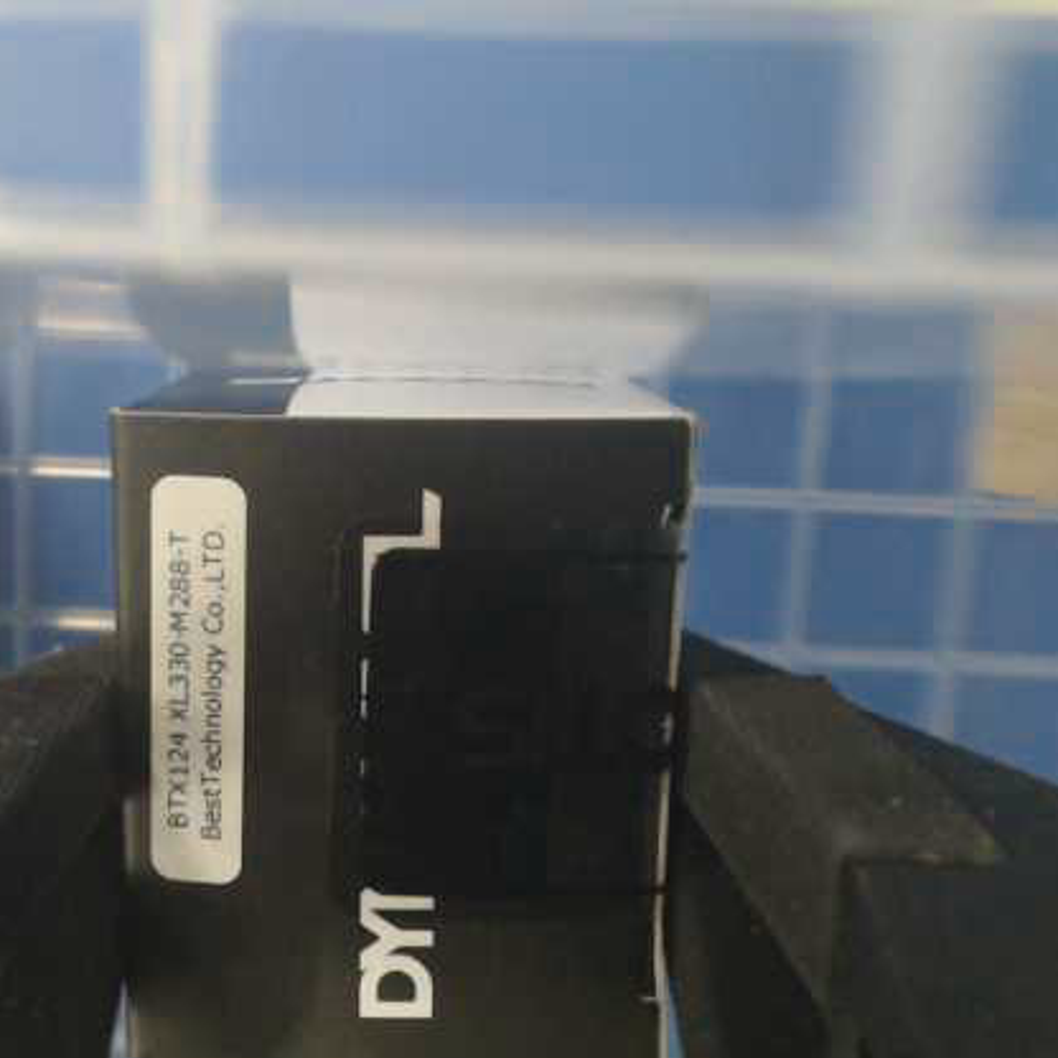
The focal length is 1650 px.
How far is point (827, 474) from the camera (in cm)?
23.4
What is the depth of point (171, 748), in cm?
13.5
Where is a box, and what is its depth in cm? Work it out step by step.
Pixel: (398, 591)
Edge pixels: (125, 718), (668, 738)
Apparent size = sqrt((668 - 125)^2 + (738 - 718)^2) = 543 px
Real size: about 4.4 cm
Distance from the camera = focal length * real size / apparent size = 1650 * 4.4 / 543 = 13.4 cm
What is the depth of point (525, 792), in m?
0.133
